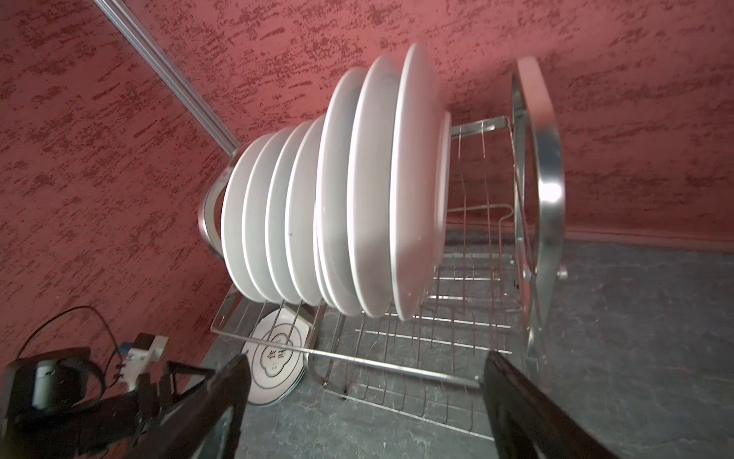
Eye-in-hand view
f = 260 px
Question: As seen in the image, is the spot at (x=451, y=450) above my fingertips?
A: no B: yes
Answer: A

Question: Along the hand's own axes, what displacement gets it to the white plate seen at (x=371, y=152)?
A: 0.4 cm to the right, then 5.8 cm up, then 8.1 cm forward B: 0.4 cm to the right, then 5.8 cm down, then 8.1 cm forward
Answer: A

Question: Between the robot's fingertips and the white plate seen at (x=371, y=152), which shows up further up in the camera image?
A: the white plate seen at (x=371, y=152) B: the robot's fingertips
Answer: A

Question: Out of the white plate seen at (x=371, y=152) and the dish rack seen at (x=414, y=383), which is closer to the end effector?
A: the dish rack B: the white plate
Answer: B

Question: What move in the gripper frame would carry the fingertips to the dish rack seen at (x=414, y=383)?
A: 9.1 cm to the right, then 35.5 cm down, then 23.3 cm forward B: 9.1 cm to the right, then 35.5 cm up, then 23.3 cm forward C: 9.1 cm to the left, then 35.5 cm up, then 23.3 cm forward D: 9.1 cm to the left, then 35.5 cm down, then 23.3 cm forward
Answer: A

